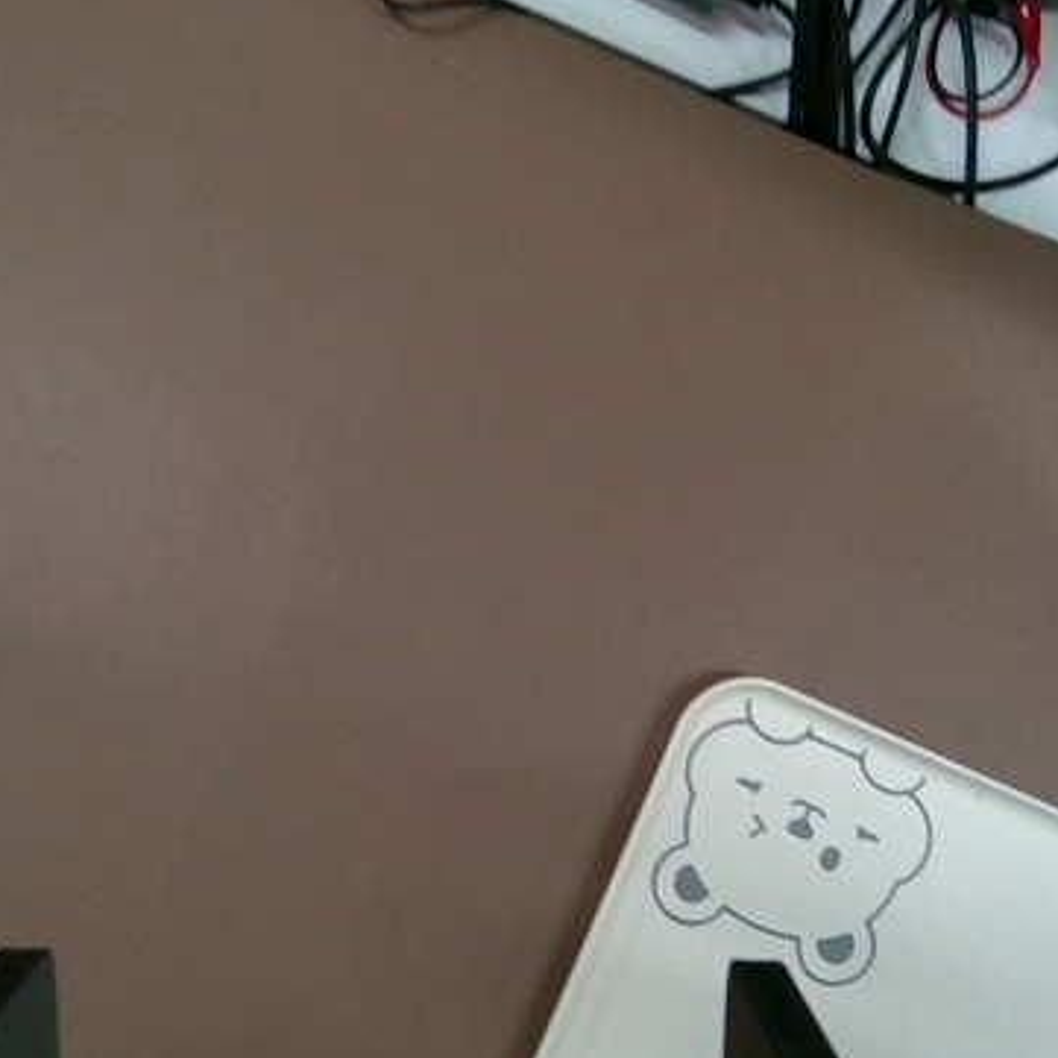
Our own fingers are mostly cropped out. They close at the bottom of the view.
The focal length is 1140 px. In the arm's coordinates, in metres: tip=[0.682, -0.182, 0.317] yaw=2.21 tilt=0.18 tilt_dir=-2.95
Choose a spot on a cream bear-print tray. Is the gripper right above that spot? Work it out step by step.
Cream bear-print tray: pixel (1003, 962)
Where the gripper would land: (383, 794)
Offset right in the picture: about 0.269 m
Offset up in the picture: about -0.079 m
Picture right, in the arm's axes = (cos(yaw), sin(yaw)) = (cos(2.21), sin(2.21)) = (-0.597, 0.803)
Picture up, in the arm's axes = (-sin(yaw), cos(yaw)) = (-0.803, -0.597)
Move = offset right * picture right + offset up * picture up = 0.269 * (-0.597, 0.803) + (-0.079) * (-0.803, -0.597) = (-0.097, 0.263) m
New position = tip + move = (0.682, -0.182) + (-0.097, 0.263) = (0.585, 0.081) m
Length of the move = sqrt((-0.097)^2 + 0.263^2) = 0.280 m
Lined up (within 0.02 m)? 0.280 >= 0.02, so no
